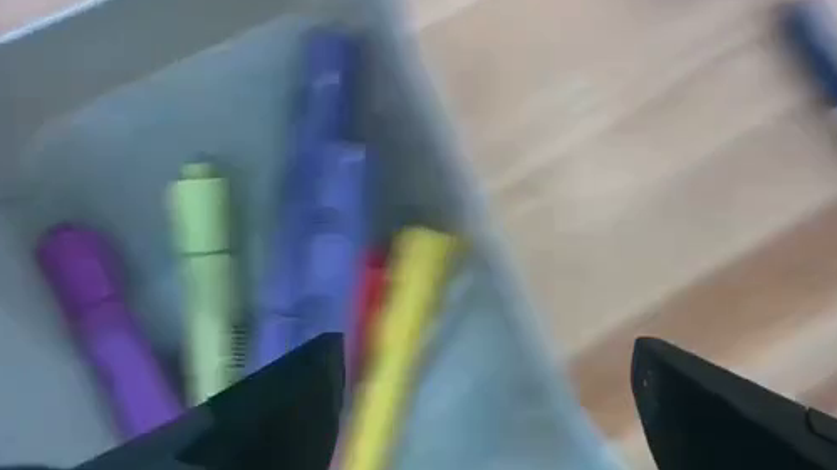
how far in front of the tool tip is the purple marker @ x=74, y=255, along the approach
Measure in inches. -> Roughly 2.4 inches ahead of the tips.
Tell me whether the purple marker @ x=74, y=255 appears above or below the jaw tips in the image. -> The purple marker @ x=74, y=255 appears above the jaw tips in the image.
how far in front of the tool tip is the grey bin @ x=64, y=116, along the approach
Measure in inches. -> Roughly 3.1 inches ahead of the tips.
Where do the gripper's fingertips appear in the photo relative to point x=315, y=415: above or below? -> In the photo, the gripper's fingertips are above point x=315, y=415.
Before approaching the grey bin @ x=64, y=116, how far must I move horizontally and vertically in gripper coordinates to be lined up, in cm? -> The gripper should go 13.2 centimetres to the left and 4.3 centimetres up.
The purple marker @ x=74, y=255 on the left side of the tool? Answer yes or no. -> Yes
